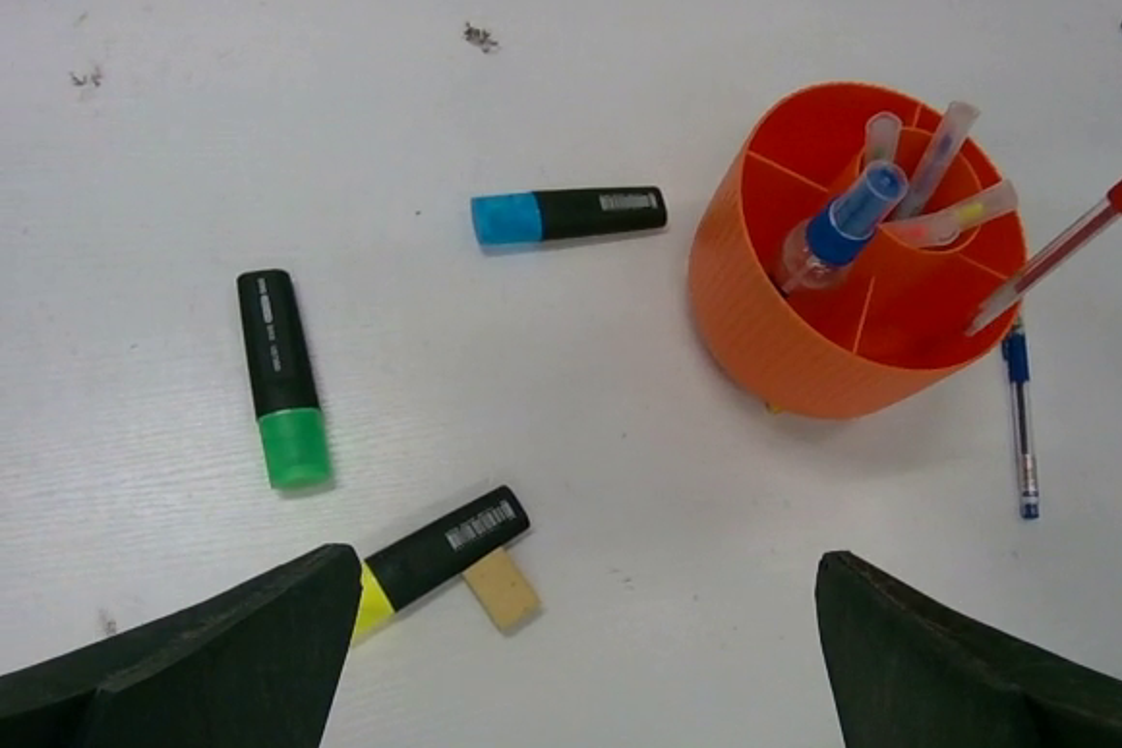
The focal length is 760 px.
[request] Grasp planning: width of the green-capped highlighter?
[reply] 25 mm
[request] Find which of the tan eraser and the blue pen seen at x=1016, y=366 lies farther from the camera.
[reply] The blue pen
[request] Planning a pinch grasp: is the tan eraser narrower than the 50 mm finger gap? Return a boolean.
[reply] True
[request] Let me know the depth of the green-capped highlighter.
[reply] 337 mm
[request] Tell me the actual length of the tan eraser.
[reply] 32 mm
